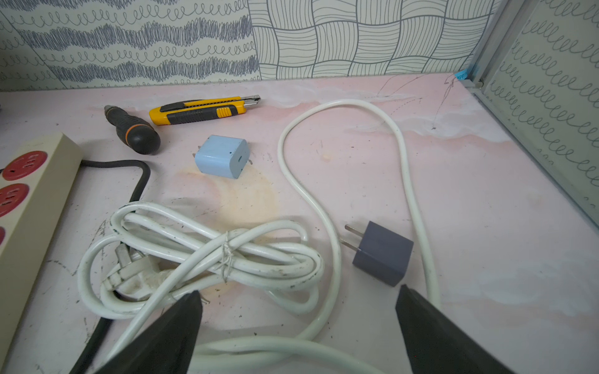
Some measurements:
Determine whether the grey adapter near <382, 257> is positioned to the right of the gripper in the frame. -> yes
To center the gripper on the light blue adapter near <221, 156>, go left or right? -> left
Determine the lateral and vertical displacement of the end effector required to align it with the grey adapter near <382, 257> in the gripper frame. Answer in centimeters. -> right 5.9cm, down 2.2cm
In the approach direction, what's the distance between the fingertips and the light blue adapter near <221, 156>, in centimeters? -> 14.6cm
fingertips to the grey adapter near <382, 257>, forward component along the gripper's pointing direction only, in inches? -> 1.9in
